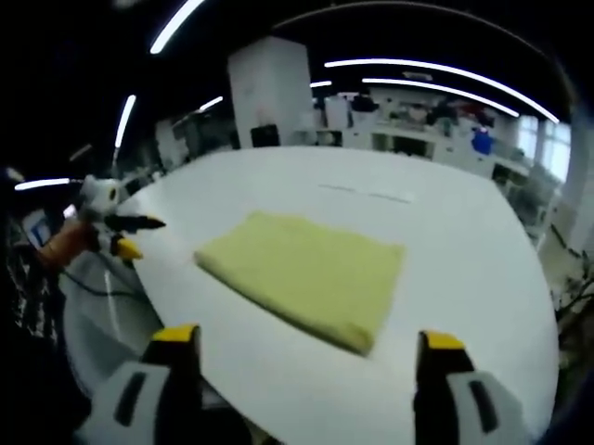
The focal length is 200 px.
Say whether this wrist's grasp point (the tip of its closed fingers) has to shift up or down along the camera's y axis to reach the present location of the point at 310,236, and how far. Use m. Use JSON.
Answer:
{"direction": "up", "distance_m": 0.062}

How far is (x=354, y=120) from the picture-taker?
7.038 ft

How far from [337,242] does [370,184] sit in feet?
1.118

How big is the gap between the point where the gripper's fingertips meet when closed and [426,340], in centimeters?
7.2

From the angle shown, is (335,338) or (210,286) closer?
(335,338)

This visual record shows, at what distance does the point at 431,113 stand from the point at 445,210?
5991mm

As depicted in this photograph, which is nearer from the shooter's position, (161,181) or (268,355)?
(268,355)

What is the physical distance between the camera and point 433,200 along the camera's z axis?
482mm

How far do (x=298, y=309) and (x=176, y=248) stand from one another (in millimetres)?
360

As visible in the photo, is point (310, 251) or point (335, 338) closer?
point (335, 338)

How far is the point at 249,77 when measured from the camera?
219.3 cm

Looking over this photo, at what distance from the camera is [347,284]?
11.33 inches

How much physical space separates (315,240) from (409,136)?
2.431 meters

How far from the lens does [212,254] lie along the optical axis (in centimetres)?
37.6

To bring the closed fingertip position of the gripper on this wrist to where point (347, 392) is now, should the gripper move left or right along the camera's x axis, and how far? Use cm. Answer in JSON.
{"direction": "right", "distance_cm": 3.5}

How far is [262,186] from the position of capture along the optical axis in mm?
670

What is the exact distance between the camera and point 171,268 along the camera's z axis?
358 millimetres

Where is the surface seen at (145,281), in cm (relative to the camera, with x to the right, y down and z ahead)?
(-36.7, 9.4, 32.8)

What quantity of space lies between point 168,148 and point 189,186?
203.27 inches

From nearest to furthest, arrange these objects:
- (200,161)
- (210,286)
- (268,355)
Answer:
1. (268,355)
2. (210,286)
3. (200,161)

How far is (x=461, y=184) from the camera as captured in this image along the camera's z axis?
59.2cm

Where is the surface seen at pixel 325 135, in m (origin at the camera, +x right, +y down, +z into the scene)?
(0.354, -1.841, 3.061)

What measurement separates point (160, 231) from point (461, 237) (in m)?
0.848

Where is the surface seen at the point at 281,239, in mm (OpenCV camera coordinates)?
(-48, -1, 396)

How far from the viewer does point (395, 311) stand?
23.7 cm

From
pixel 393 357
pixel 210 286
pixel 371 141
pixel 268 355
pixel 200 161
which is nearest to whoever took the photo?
pixel 393 357

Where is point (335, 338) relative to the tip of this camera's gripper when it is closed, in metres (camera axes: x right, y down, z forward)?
(0.026, 0.067, 0.091)
